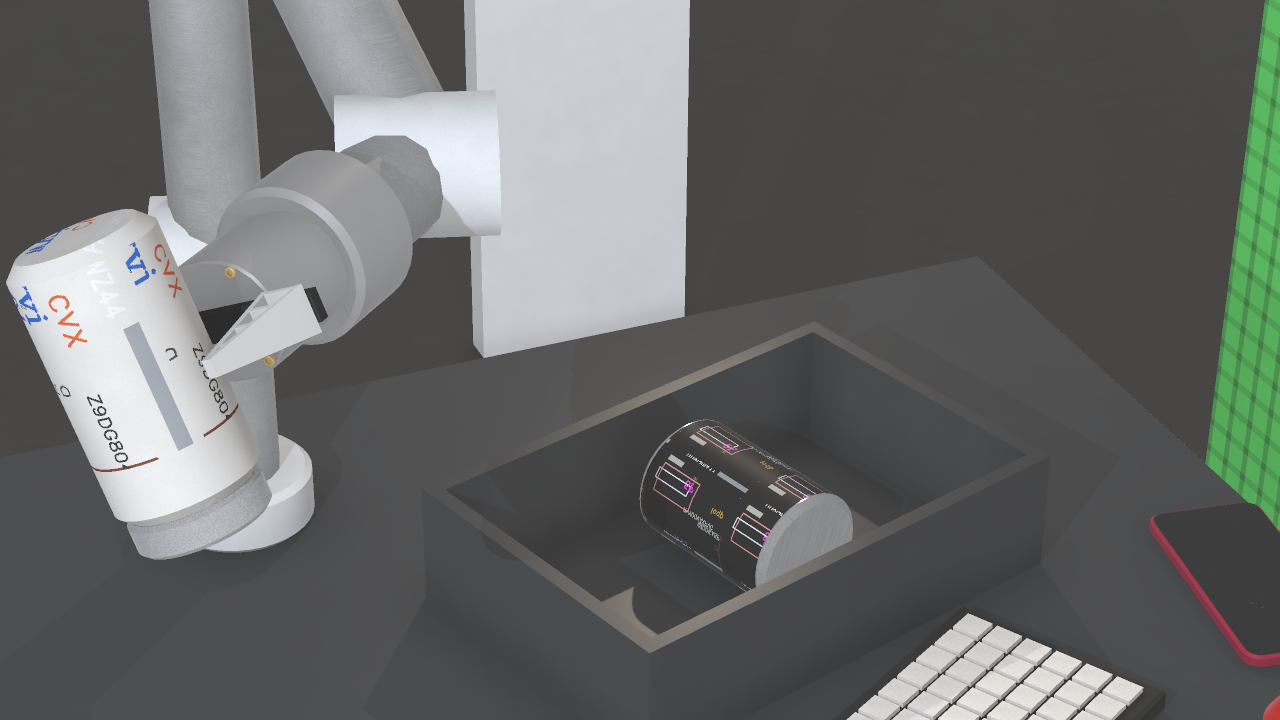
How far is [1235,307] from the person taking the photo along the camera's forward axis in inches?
123.61

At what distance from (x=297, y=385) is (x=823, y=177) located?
2.991ft

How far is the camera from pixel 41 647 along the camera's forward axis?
62.11 inches

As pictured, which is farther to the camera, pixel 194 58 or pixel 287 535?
pixel 287 535

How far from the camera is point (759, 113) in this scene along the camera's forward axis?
13.920 ft

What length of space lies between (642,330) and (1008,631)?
416mm

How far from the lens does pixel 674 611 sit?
160.6 cm

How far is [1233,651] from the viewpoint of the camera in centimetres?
158.2

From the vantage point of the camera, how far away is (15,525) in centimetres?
168.2

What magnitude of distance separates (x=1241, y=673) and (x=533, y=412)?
48.5 cm

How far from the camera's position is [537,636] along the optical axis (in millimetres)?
1536

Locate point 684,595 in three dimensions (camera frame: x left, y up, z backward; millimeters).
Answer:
(-26, -135, -1620)

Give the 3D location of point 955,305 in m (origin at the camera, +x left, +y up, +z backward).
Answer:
(-0.215, 0.037, -1.920)

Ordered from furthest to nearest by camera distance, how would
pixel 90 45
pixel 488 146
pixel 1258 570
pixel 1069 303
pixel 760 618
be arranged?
pixel 90 45
pixel 1069 303
pixel 1258 570
pixel 760 618
pixel 488 146

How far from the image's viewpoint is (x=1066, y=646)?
5.199ft

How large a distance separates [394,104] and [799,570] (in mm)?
383

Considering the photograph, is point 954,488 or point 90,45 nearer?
point 954,488
